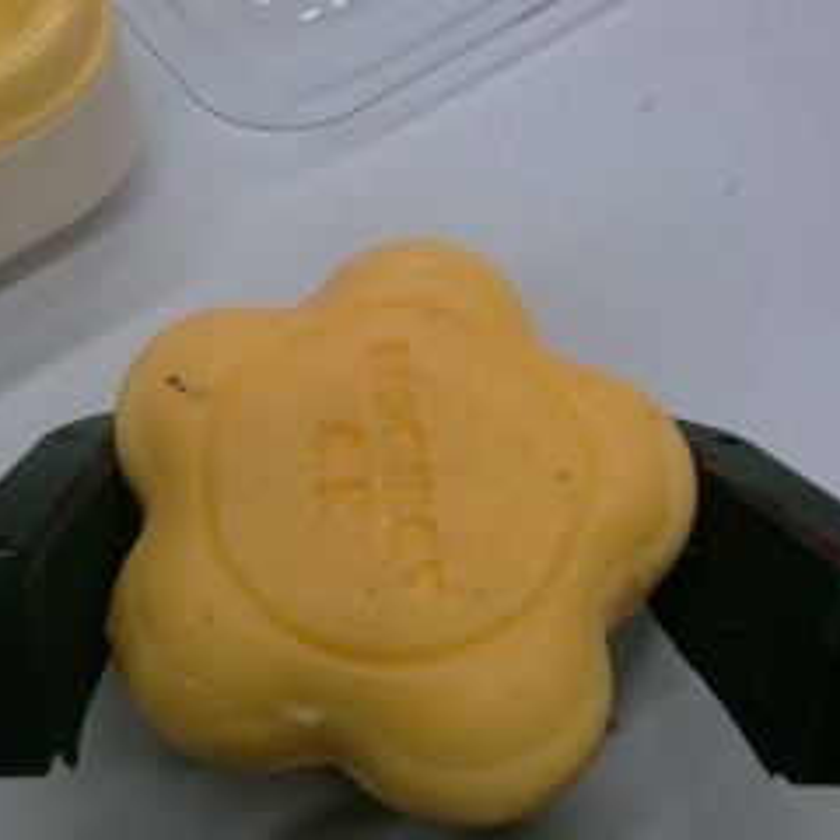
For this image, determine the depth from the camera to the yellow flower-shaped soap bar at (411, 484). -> Its depth is about 6 centimeters.
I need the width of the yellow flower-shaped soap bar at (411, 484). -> Just about 5 centimeters.
